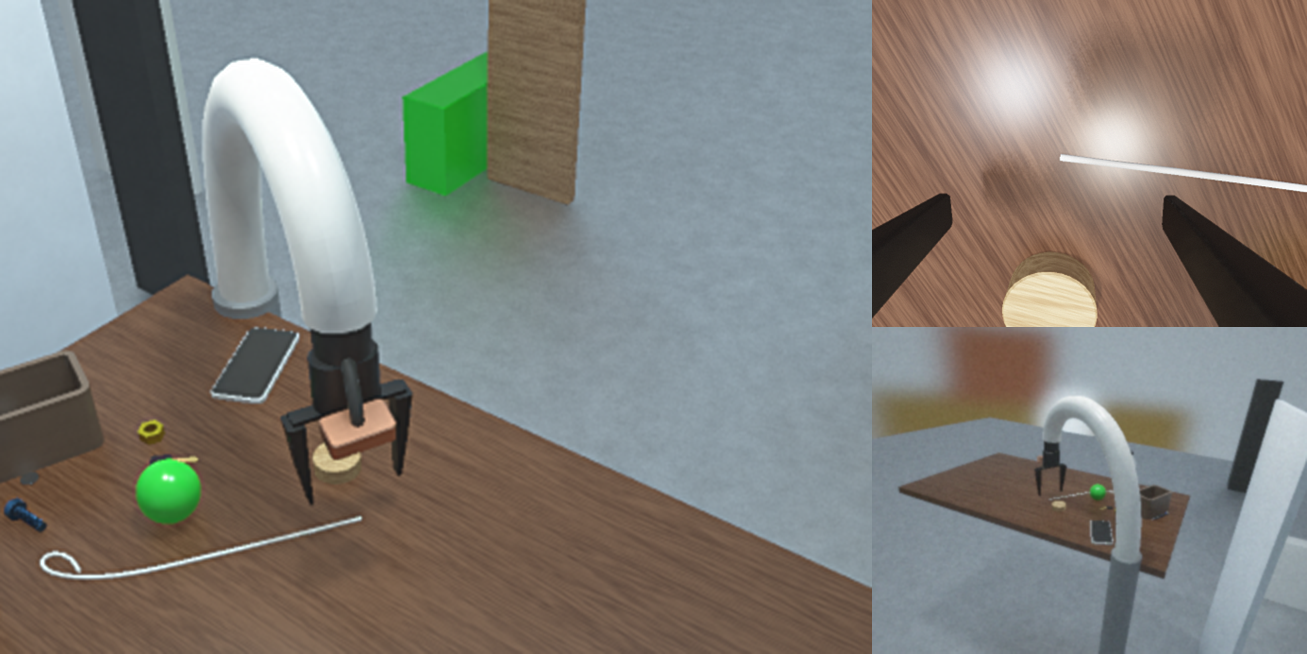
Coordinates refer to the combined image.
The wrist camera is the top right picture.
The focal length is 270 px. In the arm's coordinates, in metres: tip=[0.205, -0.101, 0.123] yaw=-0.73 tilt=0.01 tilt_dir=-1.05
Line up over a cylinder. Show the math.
Cylinder: at (1050, 293)
Spot straight below the gripper: (1059, 183)
Error right in the image: about -0.004 m
Error up in the image: about -0.055 m
Image right, in the arm's axes = (cos(yaw), sin(yaw)) = (cos(-0.73), sin(-0.73)) = (0.745, -0.667)
Image up, in the arm's axes = (-sin(yaw), cos(yaw)) = (0.667, 0.745)
Move = error right * image right + error up * image up = -0.004 * (0.745, -0.667) + (-0.055) * (0.667, 0.745) = (-0.040, -0.038) m
Target = tip + move = (0.205, -0.101) + (-0.040, -0.038) = (0.165, -0.139) m
Distance to move = sqrt((-0.040)^2 + (-0.038)^2) = 0.055 m
Lined up before the move (within 0.02 m)? 0.055 >= 0.02, so no
